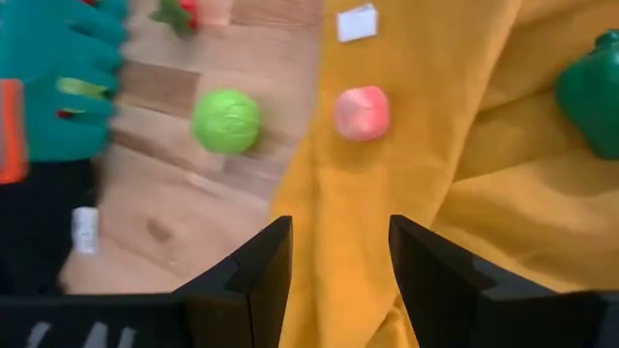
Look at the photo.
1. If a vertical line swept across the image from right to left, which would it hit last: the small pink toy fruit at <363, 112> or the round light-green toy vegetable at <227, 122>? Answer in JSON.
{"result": "the round light-green toy vegetable"}
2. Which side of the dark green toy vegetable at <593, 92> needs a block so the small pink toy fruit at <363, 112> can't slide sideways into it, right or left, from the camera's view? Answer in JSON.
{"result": "left"}
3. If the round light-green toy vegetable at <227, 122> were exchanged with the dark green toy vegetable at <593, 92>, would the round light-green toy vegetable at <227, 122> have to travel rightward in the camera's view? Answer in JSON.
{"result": "yes"}
